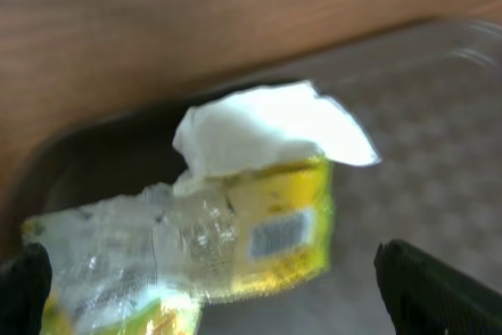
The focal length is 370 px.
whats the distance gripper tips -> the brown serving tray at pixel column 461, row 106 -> 18.3 cm
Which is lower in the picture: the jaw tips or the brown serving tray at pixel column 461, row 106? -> the jaw tips
